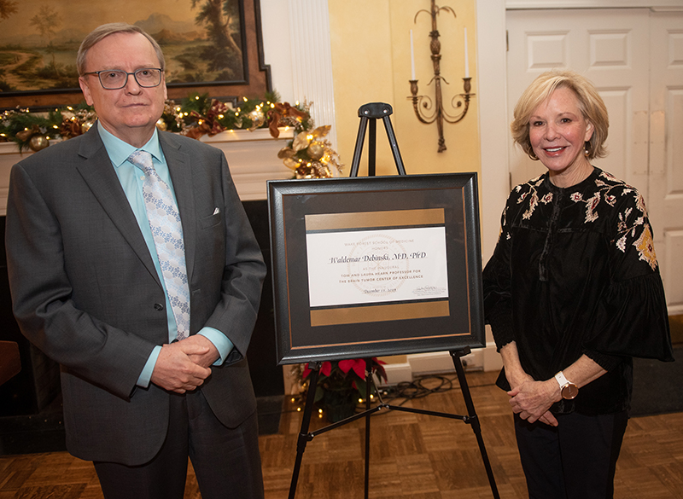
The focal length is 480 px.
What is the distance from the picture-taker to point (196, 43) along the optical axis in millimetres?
2807

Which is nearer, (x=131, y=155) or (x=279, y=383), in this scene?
(x=131, y=155)

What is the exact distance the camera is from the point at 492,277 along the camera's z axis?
5.08 feet

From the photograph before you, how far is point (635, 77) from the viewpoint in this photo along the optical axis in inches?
131

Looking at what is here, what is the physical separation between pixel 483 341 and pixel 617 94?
2.78m

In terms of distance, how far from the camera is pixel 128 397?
117 cm

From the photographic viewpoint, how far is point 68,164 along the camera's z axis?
1.19 meters

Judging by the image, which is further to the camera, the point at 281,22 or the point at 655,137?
the point at 655,137

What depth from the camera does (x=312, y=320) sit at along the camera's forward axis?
53.9 inches

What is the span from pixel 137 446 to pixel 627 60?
3705 millimetres

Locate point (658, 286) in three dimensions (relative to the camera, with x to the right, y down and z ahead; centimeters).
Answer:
(79, 9, 120)

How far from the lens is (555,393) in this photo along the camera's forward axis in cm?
129

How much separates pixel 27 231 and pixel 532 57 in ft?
10.2

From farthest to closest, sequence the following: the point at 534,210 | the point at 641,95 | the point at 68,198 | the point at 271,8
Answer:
the point at 641,95 → the point at 271,8 → the point at 534,210 → the point at 68,198

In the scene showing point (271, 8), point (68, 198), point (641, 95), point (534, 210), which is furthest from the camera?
point (641, 95)

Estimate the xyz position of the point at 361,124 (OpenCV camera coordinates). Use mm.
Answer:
(65, -404, 1551)

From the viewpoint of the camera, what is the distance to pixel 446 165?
3057 millimetres

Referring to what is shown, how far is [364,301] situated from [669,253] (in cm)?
327

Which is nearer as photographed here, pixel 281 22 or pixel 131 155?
pixel 131 155

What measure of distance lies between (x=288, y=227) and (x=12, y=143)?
2.18 m

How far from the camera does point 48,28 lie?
2.76 metres

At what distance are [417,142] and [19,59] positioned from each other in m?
2.39

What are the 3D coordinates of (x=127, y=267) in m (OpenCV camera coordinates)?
(-0.53, 0.04, 1.19)
